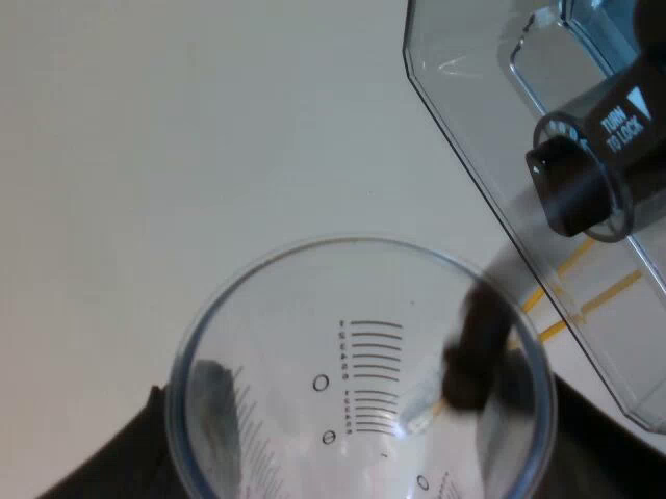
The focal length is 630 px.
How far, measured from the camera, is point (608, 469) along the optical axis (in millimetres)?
76

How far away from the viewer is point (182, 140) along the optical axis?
12.20 inches

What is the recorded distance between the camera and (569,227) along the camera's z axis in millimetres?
147

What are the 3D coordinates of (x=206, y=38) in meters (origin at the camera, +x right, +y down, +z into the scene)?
(-0.068, -0.114, 0.321)

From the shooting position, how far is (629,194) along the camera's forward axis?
0.134 meters

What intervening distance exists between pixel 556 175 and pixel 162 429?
0.329 feet

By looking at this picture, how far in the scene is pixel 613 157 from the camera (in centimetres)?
12.2

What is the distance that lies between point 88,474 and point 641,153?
0.102 meters

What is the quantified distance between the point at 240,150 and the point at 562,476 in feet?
0.828

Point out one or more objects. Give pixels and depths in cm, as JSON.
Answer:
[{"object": "plain off-white backdrop", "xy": [156, 135], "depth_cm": 31.1}]

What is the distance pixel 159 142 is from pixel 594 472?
0.276m

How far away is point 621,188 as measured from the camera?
0.134 m

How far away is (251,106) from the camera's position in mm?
312

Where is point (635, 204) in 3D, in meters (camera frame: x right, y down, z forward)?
(0.062, -0.013, 0.135)

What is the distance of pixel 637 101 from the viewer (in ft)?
0.342
